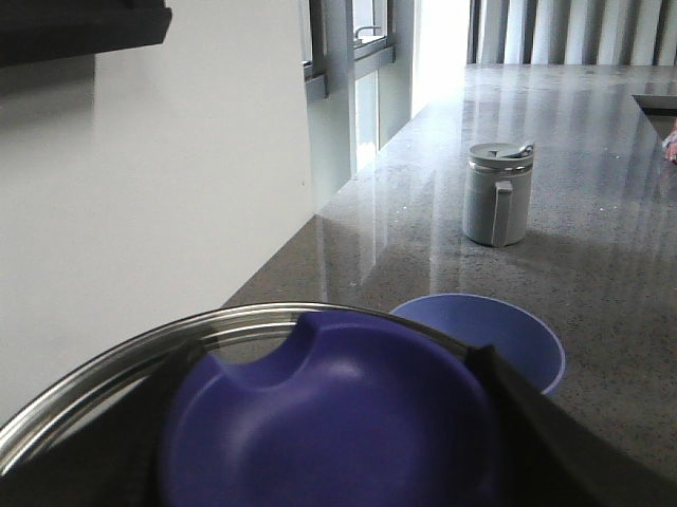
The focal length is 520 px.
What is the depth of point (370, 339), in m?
0.10
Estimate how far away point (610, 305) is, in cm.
57.6
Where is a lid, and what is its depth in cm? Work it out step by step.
Position in the image: (497, 155)
Endpoints: (470, 156), (532, 156)
Span in pixels = 532 - 470 = 62 px
Real span ≈ 7.7 cm
Distance from the camera = focal length * real span / span in pixels = 520 * 7.7 / 62 = 64.6 cm
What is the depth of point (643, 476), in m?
0.07
